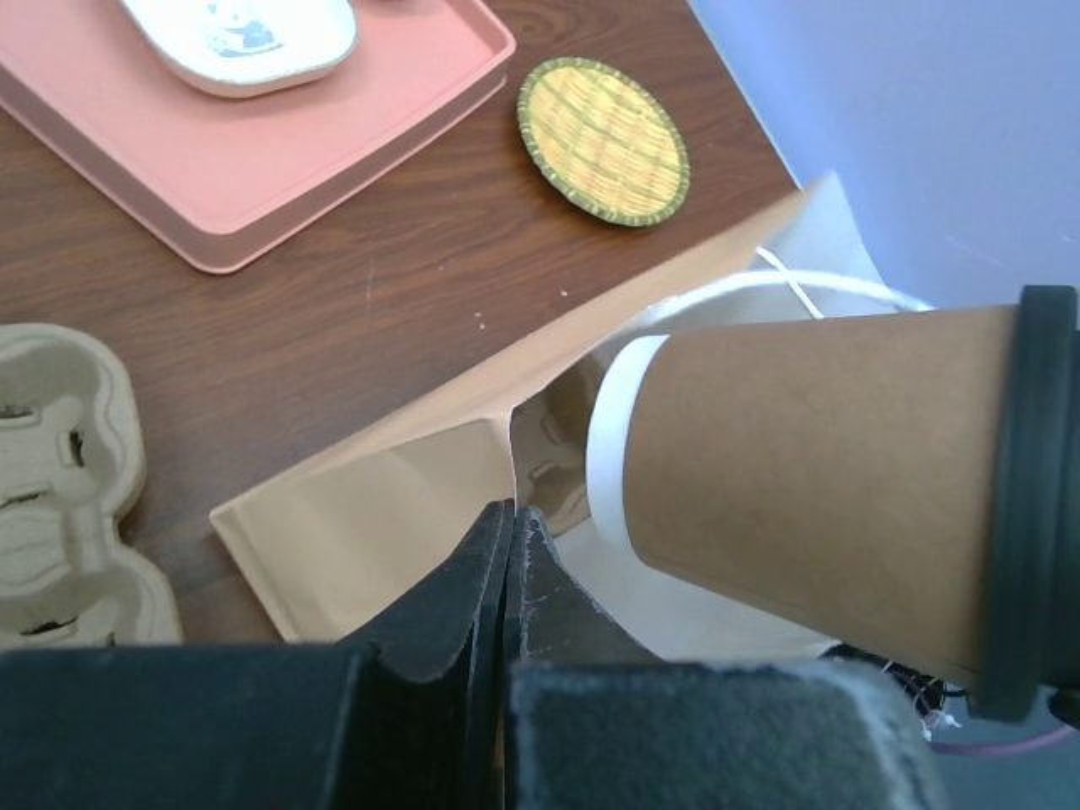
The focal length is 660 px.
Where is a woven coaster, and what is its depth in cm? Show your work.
Location: (603, 140)
Endpoints: (531, 70), (674, 214)
Size in the image = √((674 − 531)² + (214 − 70)²) = 203 px
Actual size ≈ 18.1 cm
Depth = focal length × actual size / size in the image = 660 × 18.1 / 203 = 58.8 cm
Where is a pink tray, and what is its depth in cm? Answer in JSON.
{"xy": [338, 152], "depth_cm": 47.3}
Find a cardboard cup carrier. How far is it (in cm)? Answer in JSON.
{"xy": [66, 490], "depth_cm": 33.0}
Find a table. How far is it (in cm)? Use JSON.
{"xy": [338, 338], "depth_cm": 44.6}
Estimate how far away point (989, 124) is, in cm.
64.2
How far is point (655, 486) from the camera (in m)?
0.15
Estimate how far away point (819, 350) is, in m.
0.14
